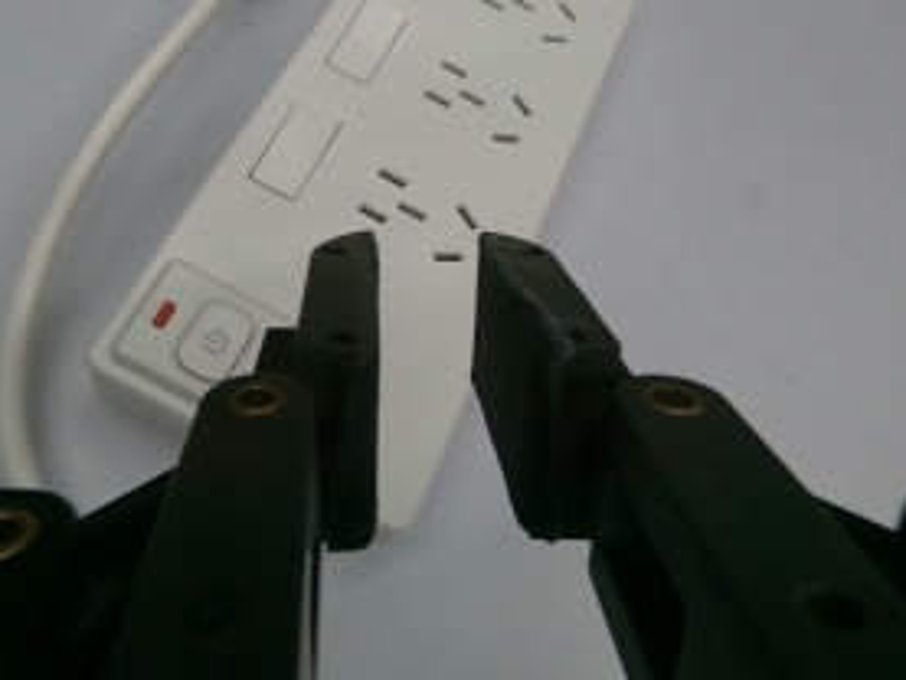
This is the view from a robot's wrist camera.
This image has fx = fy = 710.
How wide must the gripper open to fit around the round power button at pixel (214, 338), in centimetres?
~1.3 centimetres.
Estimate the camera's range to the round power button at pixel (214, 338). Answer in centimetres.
~16.8 centimetres.
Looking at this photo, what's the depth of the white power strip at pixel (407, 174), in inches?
~7.8 inches.
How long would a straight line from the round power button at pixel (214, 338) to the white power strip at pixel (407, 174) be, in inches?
~2.8 inches.
